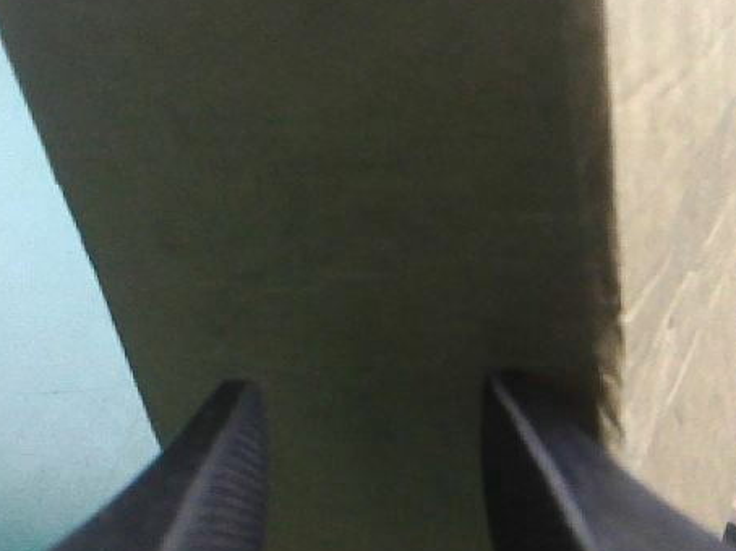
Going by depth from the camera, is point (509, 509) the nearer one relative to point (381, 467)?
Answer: Yes
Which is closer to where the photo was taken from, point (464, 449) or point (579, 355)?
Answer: Point (579, 355)
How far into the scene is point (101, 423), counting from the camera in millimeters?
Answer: 477 mm
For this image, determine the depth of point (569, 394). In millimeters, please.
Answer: 117 mm
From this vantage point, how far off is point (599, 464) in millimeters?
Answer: 90 mm
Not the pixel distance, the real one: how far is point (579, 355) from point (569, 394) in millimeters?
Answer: 7 mm
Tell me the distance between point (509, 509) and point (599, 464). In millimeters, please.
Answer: 18 mm
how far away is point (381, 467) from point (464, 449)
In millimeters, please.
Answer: 18 mm
